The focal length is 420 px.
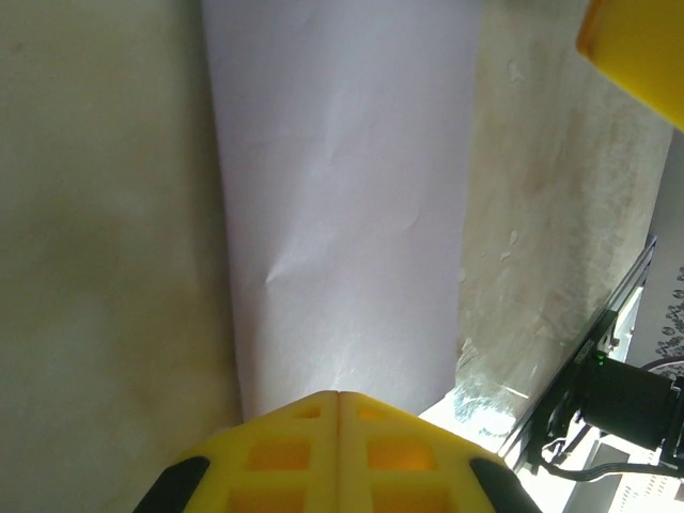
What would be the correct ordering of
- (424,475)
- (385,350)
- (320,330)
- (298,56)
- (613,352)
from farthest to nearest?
(613,352) → (385,350) → (320,330) → (298,56) → (424,475)

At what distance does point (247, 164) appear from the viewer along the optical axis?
83 mm

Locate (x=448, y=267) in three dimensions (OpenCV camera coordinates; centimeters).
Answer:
(4.1, 0.3, 15.4)

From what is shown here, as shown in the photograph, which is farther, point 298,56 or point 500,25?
point 500,25

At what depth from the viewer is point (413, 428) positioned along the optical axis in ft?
0.241

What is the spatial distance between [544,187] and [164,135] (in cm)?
19.2

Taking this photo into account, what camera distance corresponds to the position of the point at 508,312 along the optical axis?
21.2 cm

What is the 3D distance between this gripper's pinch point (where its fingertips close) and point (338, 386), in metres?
0.029

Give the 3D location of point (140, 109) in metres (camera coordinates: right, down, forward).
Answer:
(-0.031, -0.024, 0.066)

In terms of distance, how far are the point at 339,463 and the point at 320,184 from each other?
0.060 m

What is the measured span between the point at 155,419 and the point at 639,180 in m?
0.452

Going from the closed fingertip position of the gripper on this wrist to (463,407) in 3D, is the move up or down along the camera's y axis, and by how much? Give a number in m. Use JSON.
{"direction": "down", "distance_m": 0.036}

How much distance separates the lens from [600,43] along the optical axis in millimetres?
73

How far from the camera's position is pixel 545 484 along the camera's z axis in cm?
39.8

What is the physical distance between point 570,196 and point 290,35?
21.6 centimetres

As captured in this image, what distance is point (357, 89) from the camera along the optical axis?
0.099 m

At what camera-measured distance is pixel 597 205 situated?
295 mm

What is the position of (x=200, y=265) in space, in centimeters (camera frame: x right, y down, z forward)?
(-2.6, 0.1, 8.1)

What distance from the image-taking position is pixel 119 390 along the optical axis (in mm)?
75

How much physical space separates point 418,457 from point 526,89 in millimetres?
152

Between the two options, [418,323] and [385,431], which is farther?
[418,323]

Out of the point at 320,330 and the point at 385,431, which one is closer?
the point at 385,431

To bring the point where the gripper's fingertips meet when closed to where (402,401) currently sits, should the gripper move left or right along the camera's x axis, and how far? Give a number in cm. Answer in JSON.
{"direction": "right", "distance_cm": 2.4}

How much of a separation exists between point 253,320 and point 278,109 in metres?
0.045

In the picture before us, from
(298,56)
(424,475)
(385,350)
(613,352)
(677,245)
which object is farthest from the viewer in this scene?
(677,245)

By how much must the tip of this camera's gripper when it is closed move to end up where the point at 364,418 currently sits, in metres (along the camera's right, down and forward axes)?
(0.005, -0.004, -0.014)

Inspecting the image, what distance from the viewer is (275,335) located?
0.099m
